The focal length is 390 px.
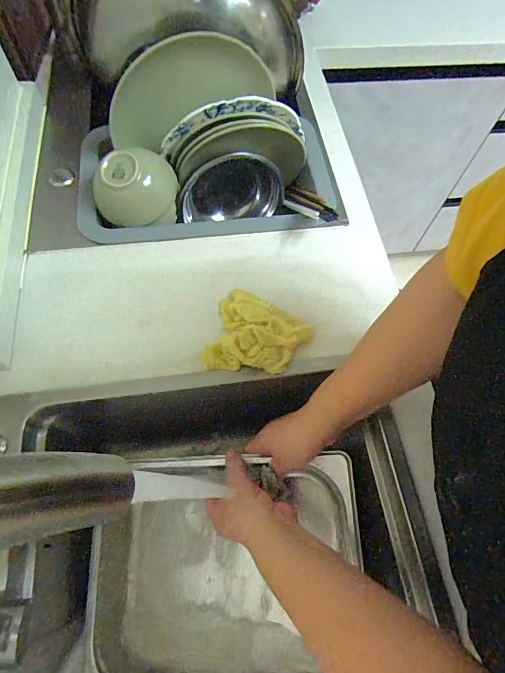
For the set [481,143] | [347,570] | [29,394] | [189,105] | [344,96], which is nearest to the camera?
[347,570]

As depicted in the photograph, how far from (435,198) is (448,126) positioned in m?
0.254

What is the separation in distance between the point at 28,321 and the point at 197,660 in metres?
0.457

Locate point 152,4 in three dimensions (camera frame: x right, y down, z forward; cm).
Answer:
(-13.7, -45.6, 53.8)

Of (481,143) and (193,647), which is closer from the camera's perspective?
(193,647)

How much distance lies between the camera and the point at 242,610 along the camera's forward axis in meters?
0.484

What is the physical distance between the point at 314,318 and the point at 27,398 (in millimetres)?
349

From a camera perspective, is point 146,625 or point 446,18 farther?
point 446,18

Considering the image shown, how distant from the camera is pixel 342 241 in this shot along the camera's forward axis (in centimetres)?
56.2

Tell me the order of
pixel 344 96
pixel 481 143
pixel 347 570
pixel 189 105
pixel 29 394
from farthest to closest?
pixel 481 143
pixel 344 96
pixel 189 105
pixel 29 394
pixel 347 570

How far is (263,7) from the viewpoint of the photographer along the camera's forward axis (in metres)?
0.533

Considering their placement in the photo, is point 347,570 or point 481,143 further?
point 481,143

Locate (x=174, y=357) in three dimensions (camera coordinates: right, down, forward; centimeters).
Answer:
(-9.3, 2.5, 46.9)

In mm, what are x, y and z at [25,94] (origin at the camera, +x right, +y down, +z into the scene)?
(-357, -379, 616)

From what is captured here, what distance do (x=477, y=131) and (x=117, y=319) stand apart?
1.065m

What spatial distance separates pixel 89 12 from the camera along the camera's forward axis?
22.60 inches

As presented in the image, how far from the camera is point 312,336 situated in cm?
47.1

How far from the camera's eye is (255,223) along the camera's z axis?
22.29 inches

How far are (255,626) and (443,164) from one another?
1.194 m

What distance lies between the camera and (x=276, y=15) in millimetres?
547

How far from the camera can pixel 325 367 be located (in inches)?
18.26

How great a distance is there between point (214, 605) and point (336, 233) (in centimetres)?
52.0

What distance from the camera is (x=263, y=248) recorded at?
21.60 inches
